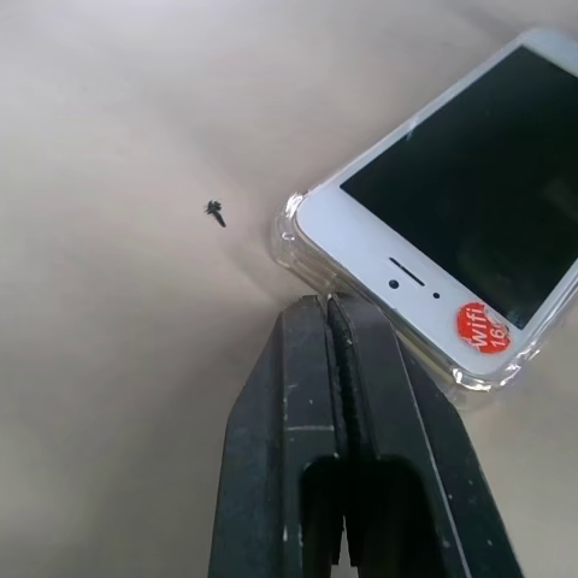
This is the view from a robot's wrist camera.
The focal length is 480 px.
camera to the white smartphone seen at (454, 229) distance pls
Roughly is fine.
Answer: approximately 113 millimetres
The red sticker seen at (485, 334) — how long is it? Roughly is fine.
Answer: approximately 12 millimetres
